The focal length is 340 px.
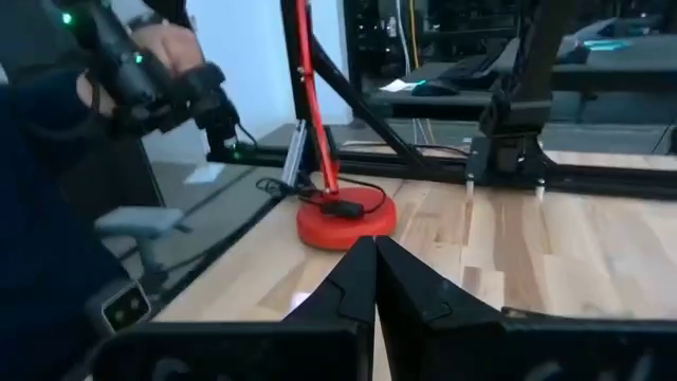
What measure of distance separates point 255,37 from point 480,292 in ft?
10.517

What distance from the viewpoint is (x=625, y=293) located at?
1.171ft

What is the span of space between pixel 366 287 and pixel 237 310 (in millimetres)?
359

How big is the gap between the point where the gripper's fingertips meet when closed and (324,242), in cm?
35.3

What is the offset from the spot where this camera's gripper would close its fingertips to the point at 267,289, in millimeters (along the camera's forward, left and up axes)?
(302, 104, -100)

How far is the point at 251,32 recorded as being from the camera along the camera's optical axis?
3003mm

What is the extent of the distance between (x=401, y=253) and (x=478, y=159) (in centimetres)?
59.1

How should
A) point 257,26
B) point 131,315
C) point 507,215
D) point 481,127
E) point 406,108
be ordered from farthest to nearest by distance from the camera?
point 257,26, point 406,108, point 481,127, point 507,215, point 131,315

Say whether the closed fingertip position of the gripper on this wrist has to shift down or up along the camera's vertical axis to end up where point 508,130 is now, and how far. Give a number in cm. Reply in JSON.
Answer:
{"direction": "up", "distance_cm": 11.5}

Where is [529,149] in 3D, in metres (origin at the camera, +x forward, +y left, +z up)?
(0.561, -0.304, 0.067)

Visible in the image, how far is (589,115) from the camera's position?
3156 mm

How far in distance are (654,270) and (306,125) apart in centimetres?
55.2

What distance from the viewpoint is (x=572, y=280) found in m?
0.380

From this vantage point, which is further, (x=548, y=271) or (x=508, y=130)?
(x=508, y=130)

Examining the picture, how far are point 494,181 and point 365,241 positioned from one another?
1.743 ft

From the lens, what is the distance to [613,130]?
294.5cm

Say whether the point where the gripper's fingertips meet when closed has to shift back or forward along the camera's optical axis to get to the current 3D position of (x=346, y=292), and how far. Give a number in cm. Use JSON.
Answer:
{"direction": "back", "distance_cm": 4.2}

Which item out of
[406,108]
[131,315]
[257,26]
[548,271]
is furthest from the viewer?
[257,26]

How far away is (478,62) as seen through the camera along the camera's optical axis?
1.097 meters

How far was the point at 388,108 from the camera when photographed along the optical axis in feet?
3.170

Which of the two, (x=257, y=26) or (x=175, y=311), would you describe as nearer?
(x=175, y=311)

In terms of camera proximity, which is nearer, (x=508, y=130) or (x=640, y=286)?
(x=640, y=286)

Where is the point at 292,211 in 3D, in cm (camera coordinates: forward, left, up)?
(57.7, 8.8, -3.4)

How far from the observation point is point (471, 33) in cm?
330.9

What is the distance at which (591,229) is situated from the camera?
460 mm

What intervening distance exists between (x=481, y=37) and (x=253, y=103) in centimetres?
230.0

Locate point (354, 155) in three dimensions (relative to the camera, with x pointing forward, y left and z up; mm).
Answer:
(725, -21, 75)
